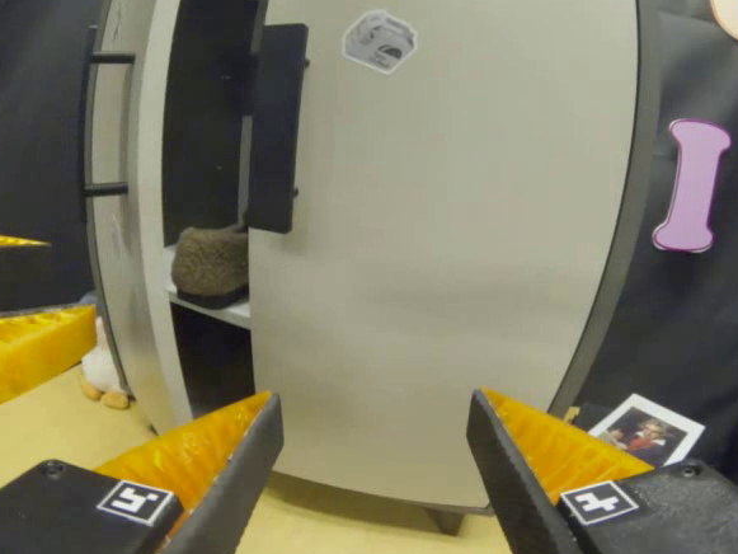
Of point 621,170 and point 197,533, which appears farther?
point 621,170

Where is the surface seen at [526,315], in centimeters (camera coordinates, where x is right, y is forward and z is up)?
(10.0, 24.6, -2.9)

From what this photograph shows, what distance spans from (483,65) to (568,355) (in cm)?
21.4

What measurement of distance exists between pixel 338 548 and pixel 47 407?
51.6cm

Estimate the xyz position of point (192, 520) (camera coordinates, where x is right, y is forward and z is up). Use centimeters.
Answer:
(-3.9, 7.0, -6.3)

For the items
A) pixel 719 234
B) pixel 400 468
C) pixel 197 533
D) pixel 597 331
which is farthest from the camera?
pixel 719 234

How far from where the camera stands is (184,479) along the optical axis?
87 millimetres

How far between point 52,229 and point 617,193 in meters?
0.938

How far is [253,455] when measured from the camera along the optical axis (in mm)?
116

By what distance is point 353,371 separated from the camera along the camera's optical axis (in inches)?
11.47

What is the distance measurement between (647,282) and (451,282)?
62.5 cm

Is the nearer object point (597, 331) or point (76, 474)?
point (76, 474)

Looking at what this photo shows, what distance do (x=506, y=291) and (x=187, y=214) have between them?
47.6cm

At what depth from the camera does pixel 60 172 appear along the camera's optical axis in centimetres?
65.2

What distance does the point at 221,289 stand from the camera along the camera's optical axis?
0.372 meters

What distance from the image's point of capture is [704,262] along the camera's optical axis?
58.7 cm

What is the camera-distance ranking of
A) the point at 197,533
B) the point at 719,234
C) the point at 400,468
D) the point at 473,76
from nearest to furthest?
the point at 197,533, the point at 473,76, the point at 400,468, the point at 719,234

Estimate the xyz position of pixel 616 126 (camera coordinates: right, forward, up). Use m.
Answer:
(0.141, 0.186, 0.093)

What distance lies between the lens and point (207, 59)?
480 mm

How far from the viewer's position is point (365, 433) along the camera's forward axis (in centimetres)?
31.8

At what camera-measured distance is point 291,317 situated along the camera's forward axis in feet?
0.927

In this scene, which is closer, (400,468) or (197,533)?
(197,533)

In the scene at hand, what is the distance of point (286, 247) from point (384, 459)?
225 mm
